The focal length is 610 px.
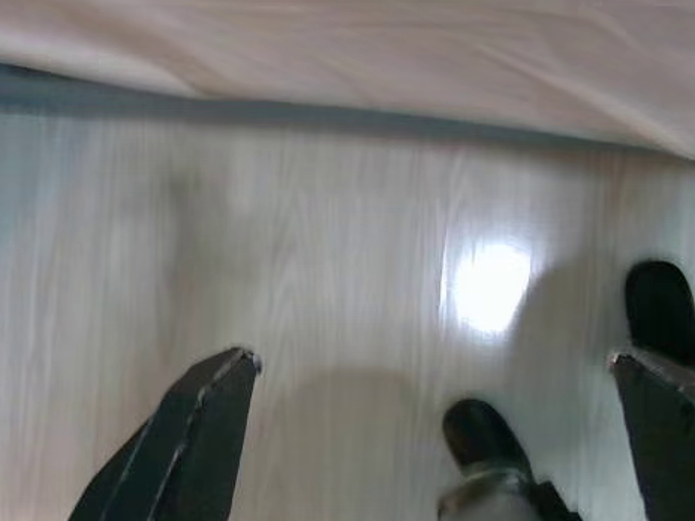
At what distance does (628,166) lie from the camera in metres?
0.633

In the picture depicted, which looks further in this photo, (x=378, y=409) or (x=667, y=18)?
(x=378, y=409)

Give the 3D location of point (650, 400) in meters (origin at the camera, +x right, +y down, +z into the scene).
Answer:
(0.049, 0.023, 0.096)

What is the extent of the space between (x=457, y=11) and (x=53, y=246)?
0.536 m

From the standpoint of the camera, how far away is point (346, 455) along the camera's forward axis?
661 millimetres

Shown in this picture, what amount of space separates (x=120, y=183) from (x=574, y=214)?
48.9cm

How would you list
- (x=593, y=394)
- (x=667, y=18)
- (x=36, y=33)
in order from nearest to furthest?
1. (x=667, y=18)
2. (x=36, y=33)
3. (x=593, y=394)

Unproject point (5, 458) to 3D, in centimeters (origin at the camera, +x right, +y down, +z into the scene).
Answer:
(-37.8, 22.0, 69.8)

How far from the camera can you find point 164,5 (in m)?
0.369

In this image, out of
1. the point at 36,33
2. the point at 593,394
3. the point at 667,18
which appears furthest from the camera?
the point at 593,394

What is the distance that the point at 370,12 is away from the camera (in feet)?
1.118

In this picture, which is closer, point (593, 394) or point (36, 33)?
point (36, 33)

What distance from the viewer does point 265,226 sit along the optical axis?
663mm

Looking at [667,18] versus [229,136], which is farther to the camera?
[229,136]

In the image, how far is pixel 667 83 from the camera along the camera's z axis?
362mm

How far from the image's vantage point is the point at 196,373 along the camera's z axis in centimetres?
9.4

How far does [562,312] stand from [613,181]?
15.0 centimetres

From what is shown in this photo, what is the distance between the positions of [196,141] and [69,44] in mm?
262

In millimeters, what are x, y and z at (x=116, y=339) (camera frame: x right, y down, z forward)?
(-251, 86, 681)

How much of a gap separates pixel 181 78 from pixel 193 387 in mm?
373

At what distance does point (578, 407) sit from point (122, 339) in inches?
19.71

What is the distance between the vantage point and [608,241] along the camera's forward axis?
25.01 inches

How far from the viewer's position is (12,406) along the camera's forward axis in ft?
2.279
